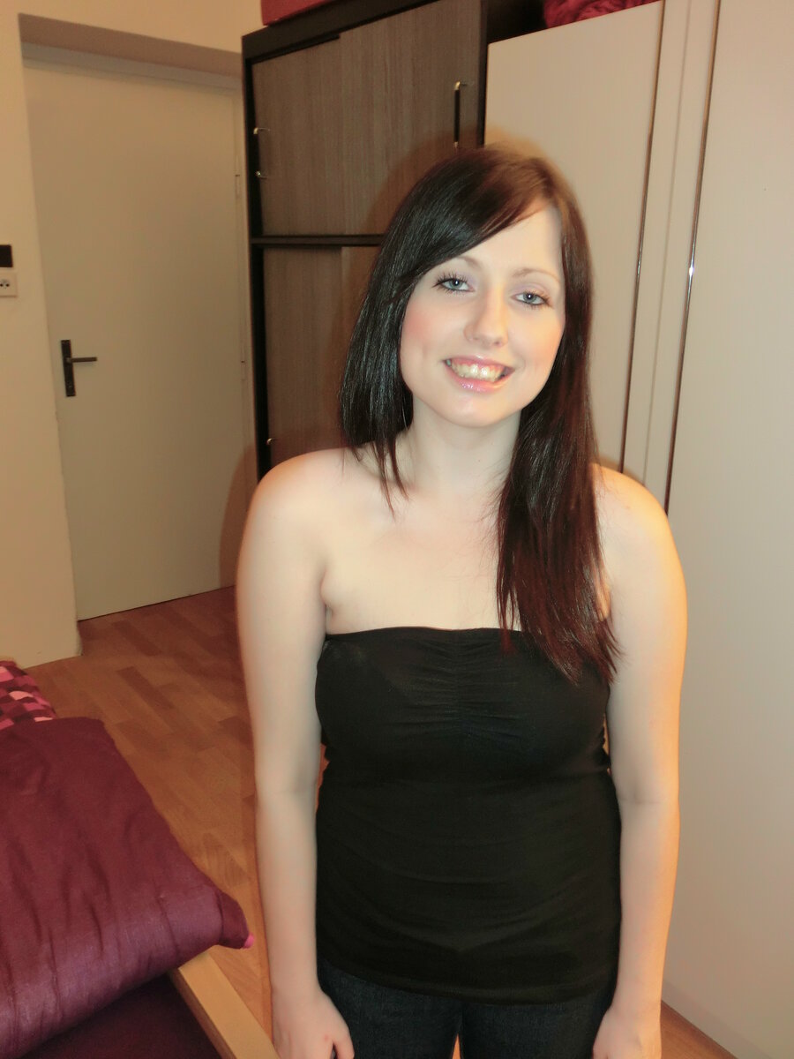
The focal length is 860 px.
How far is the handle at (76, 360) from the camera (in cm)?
337.1
